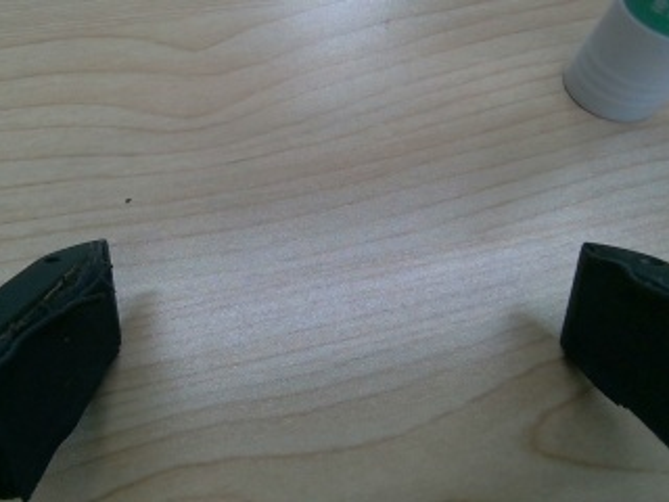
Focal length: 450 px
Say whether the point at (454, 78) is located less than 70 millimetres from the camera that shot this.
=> no
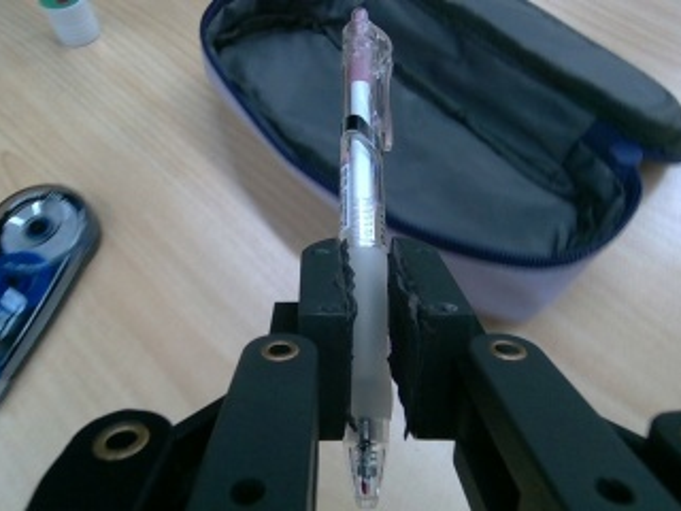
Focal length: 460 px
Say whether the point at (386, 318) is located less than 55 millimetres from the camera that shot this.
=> no
